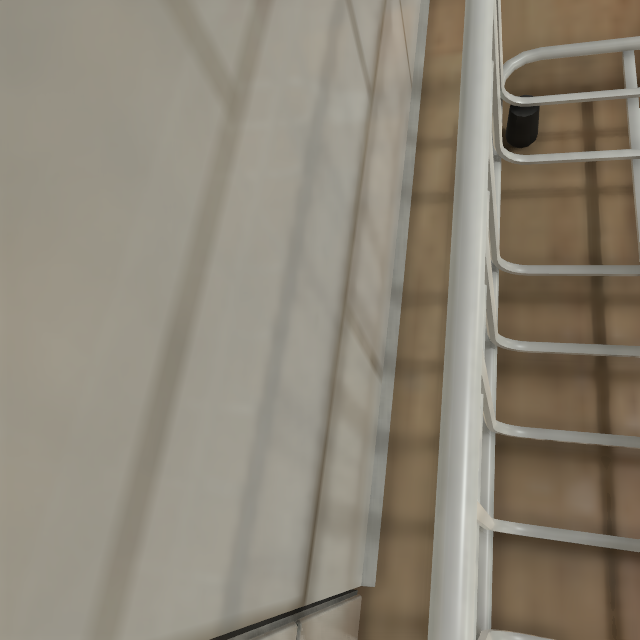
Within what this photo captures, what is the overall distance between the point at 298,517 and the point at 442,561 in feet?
0.158

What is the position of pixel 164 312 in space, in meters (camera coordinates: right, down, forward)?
(-0.019, -0.001, 0.064)

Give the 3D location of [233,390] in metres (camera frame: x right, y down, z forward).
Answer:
(-0.014, 0.011, 0.083)

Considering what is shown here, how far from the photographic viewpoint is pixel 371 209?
0.587 feet

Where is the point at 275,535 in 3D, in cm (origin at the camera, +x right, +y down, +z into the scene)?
(-0.9, 4.2, 10.3)

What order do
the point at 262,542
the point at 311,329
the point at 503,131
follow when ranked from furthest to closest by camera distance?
the point at 503,131 > the point at 311,329 > the point at 262,542

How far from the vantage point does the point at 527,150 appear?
239 mm

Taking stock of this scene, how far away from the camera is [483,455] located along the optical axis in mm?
172

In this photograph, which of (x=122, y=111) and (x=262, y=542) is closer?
(x=122, y=111)

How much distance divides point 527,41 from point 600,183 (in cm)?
9.1

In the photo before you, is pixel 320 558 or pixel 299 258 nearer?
pixel 299 258

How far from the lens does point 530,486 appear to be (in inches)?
7.35

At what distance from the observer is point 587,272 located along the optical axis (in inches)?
7.37

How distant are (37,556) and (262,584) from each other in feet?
0.194

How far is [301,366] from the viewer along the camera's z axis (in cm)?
11.4

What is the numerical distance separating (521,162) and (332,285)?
122mm

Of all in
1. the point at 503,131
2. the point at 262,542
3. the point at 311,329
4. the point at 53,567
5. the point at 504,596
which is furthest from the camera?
the point at 503,131

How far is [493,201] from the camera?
15.7 cm

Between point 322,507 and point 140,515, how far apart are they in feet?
0.261

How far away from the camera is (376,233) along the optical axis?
18.8 cm

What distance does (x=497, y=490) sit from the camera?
0.620 feet

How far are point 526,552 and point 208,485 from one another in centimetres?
14.5

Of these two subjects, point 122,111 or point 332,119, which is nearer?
point 122,111
